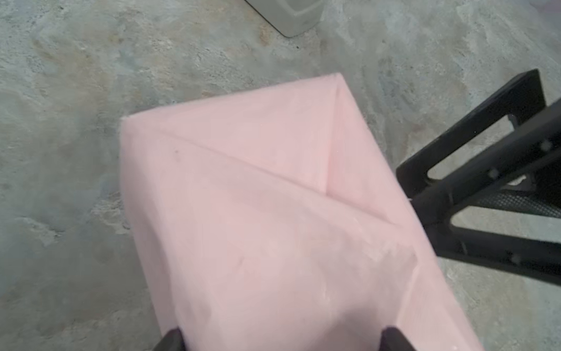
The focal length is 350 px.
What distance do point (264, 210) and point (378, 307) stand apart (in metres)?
0.040

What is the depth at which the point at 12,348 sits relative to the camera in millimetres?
187

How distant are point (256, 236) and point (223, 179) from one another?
0.018 m

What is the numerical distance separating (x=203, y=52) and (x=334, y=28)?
0.137 meters

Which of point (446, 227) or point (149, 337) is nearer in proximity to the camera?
point (446, 227)

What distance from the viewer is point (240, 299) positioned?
3.67 inches

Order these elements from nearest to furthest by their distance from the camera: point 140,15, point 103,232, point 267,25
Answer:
point 103,232, point 140,15, point 267,25

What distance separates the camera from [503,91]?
164 millimetres

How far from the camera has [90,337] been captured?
19.7 cm

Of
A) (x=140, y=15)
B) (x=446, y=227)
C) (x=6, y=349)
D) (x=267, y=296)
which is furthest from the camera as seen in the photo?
(x=140, y=15)

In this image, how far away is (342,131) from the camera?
0.396 feet

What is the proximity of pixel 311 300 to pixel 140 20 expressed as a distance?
0.888ft

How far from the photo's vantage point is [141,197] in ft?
0.340

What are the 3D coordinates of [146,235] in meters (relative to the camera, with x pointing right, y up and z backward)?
(-0.038, -0.015, -0.103)

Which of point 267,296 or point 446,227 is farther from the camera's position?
point 446,227

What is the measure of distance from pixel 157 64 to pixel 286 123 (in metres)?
0.196

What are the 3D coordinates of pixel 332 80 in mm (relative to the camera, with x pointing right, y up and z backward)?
(20, 34, -130)

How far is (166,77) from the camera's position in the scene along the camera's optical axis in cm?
27.1

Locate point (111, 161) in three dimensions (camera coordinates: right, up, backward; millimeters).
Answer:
(-111, 9, -235)

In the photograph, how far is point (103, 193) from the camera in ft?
0.742

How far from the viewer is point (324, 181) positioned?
0.367ft

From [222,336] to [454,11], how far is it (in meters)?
0.454
